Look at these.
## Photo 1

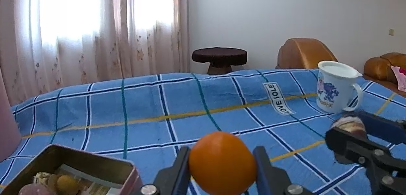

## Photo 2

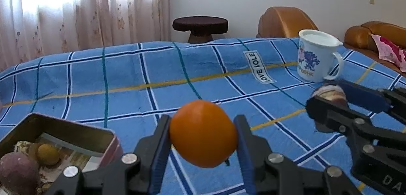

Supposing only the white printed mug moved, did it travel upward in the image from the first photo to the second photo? yes
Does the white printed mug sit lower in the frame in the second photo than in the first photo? no
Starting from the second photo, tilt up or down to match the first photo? up
